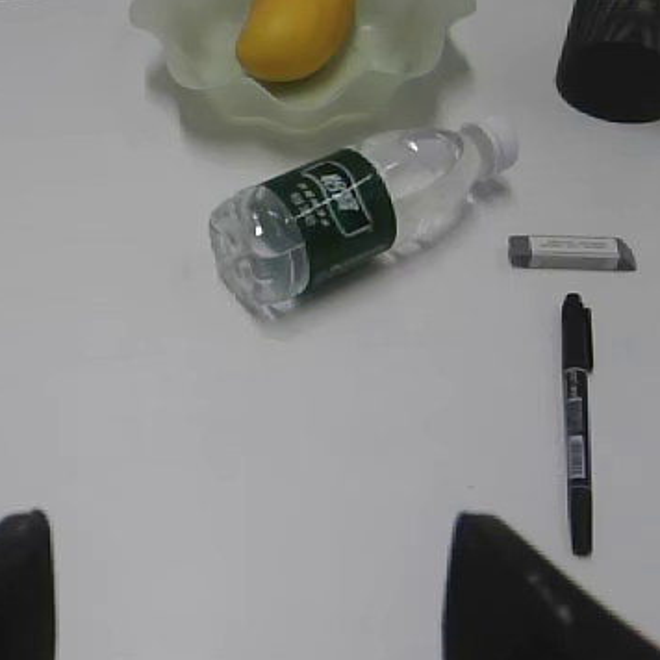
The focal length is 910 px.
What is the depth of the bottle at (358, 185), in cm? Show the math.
Physical span ≈ 5.4 cm
Opposite edges: (343, 151), (387, 249)
Apparent span = √((387 - 343)² + (249 - 151)²) = 107 px
Distance from the camera = focal length × physical span / apparent span = 910 × 5.4 / 107 = 45.9 cm
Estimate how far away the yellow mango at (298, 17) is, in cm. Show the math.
Physical span ≈ 6.5 cm
Opposite edges: (252, 0), (347, 36)
Apparent span = √((347 - 252)² + (36 - 0)²) = 102 px
Distance from the camera = focal length × physical span / apparent span = 910 × 6.5 / 102 = 58.0 cm
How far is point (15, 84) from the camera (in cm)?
60.8
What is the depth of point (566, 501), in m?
0.387
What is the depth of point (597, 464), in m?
0.398
